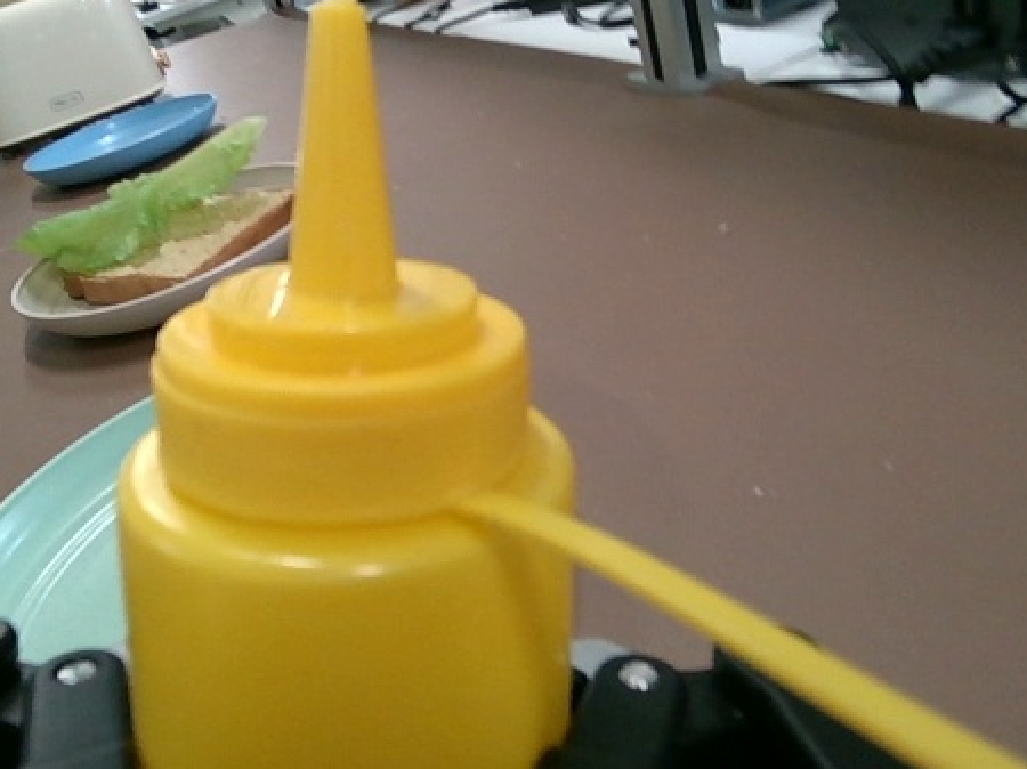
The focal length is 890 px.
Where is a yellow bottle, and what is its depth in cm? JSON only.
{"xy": [352, 644], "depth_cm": 7.9}
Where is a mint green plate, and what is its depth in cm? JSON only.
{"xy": [37, 569], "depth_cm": 29.6}
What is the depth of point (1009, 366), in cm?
27.2
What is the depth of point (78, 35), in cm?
105.8
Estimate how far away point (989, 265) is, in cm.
32.3
